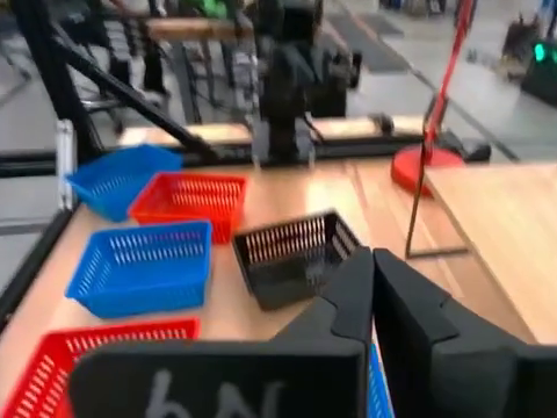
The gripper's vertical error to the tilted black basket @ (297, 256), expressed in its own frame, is 191 millimeters down.
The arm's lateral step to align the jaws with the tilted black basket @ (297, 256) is 60 millimeters left.
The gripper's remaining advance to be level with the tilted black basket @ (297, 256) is 377 millimeters.
